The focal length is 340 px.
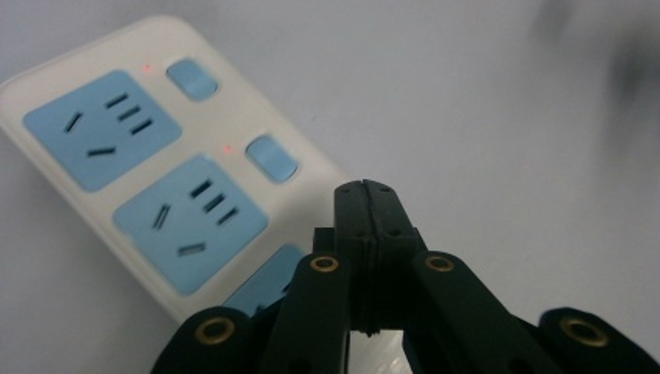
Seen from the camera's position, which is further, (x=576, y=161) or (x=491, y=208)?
(x=576, y=161)

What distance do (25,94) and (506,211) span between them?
7.93 inches

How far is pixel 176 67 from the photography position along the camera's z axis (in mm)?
123

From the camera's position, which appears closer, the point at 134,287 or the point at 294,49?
the point at 134,287

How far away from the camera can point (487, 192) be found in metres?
0.172

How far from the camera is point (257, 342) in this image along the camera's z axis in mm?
58

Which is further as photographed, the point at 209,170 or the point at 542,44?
the point at 542,44

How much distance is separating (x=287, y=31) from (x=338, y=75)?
0.037 m

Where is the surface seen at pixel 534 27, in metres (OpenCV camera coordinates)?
(0.148, -0.114, 0.240)

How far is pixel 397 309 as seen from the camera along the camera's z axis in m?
0.080

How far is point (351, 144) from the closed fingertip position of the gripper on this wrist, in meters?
0.057

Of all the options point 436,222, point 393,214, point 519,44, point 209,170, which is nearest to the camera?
point 393,214

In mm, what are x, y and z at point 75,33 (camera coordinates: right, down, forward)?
(-113, -68, 149)

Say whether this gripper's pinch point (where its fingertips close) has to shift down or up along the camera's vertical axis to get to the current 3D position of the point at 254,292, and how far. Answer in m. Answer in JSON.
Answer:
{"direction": "down", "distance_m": 0.025}

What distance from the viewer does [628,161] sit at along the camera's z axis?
20.9 centimetres

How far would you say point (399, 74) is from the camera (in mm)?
189

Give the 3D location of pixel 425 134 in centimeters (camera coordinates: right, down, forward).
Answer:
(5.1, -2.7, 17.6)

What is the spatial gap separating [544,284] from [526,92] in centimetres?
11.9

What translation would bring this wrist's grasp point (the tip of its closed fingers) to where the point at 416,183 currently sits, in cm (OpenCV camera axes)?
(3.2, -0.8, 5.1)

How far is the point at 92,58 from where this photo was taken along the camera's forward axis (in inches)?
4.55

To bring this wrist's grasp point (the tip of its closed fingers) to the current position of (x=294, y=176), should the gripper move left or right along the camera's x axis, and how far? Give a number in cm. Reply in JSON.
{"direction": "left", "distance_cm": 2.2}

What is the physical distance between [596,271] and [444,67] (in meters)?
0.136

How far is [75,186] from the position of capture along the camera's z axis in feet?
0.326

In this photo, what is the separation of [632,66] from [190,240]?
328 millimetres

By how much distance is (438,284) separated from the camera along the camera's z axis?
65 millimetres

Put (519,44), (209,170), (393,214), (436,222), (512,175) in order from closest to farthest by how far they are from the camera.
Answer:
(393,214) → (209,170) → (436,222) → (512,175) → (519,44)
